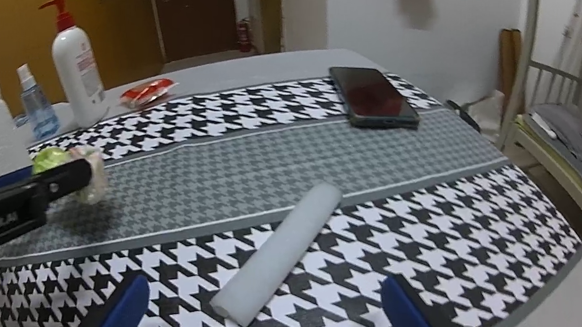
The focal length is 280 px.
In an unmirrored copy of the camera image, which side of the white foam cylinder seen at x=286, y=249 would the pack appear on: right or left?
left
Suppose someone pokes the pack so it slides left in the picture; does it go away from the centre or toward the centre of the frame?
away from the centre
